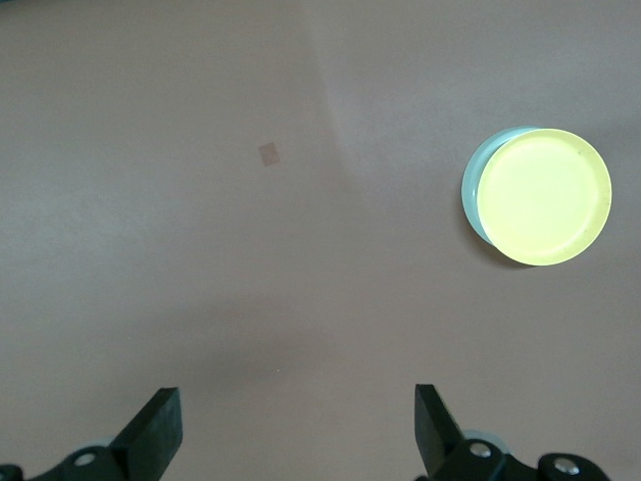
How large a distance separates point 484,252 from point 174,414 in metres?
0.52

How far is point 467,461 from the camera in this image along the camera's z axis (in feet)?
0.32

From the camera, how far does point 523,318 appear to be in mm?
578

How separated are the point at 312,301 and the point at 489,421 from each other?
12.74 inches

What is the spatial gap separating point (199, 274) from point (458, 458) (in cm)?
52.5

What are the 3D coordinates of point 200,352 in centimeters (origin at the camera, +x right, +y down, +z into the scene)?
(-17.9, 16.8, 58.9)

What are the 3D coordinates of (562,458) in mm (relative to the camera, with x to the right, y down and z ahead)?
(60, 54, 97)

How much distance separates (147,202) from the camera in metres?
0.57

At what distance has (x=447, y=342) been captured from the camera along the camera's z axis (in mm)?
581

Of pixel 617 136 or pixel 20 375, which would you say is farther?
pixel 20 375

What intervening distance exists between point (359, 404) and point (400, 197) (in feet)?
1.03

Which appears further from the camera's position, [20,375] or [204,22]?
[20,375]

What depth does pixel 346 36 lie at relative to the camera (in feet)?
1.81

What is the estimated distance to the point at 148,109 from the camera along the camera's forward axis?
56.4 cm

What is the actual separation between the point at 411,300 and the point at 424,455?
459 mm

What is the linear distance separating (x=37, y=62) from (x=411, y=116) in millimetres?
537

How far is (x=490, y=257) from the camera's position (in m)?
0.57

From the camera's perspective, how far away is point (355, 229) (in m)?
0.57

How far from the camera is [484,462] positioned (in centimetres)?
9.8

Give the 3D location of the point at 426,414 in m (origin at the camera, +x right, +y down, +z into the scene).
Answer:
(0.035, 0.058, 0.130)
